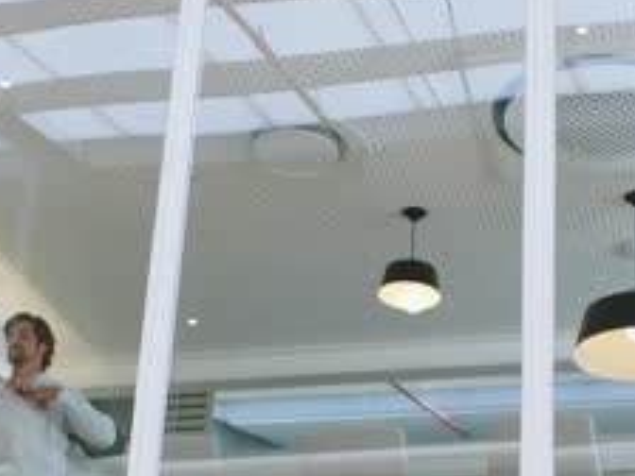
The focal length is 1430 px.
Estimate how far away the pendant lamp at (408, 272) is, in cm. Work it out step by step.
Edges: (423, 206), (392, 309)
Physical span ≈ 36.5 cm
Span in pixels = √((423 − 392)² + (309 − 206)²) = 108 px
Distance from the camera = focal length × physical span ÷ span in pixels = 1430 × 36.5 ÷ 108 = 483.3 cm
